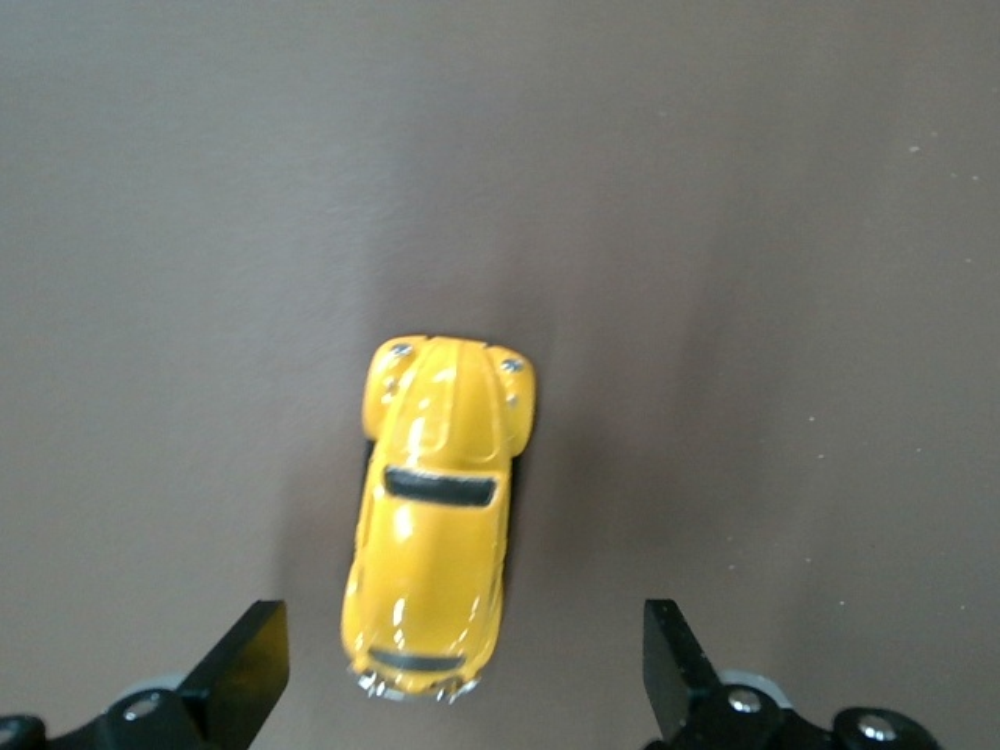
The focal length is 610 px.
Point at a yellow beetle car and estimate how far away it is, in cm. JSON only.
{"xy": [449, 402], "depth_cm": 16.2}
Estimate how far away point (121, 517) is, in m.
0.180
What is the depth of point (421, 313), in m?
0.182
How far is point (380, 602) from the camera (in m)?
0.158
